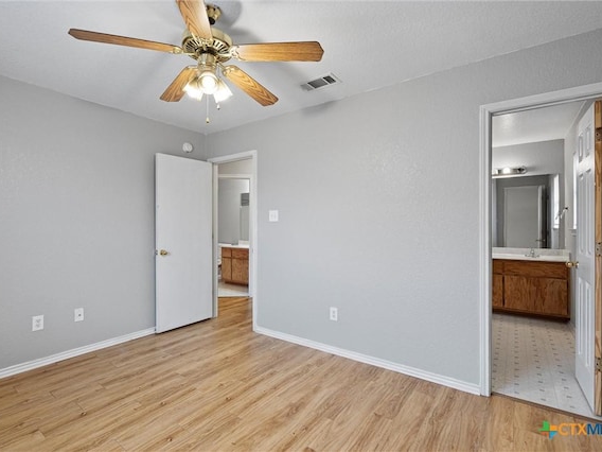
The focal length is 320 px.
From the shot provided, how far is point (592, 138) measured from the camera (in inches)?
85.1

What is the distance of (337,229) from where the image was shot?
3088mm

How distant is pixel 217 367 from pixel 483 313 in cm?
217

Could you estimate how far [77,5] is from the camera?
1.73 m

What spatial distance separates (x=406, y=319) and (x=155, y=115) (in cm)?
329

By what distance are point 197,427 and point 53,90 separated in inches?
119

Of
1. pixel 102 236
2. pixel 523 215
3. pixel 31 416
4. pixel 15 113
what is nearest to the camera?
pixel 31 416

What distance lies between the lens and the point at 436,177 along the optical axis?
2575 mm

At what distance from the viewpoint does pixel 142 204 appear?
11.5 feet

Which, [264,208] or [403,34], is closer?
[403,34]

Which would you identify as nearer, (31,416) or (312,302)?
(31,416)

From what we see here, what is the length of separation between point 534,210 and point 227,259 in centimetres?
519

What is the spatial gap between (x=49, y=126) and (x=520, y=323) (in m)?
5.59

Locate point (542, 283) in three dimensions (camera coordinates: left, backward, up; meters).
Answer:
(-3.03, -4.14, -0.73)

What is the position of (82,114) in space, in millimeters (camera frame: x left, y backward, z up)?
(2102, -2998, 1071)

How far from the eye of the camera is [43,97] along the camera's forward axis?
8.99ft

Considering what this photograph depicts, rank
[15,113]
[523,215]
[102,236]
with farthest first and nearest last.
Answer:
[523,215], [102,236], [15,113]

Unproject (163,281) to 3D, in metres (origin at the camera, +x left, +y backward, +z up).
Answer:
(1.57, -3.59, -0.64)

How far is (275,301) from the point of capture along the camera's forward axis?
3558mm

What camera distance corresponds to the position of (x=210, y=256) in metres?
4.16

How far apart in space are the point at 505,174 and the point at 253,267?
3.99 meters

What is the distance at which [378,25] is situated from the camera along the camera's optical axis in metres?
1.97

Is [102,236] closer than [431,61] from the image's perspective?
No
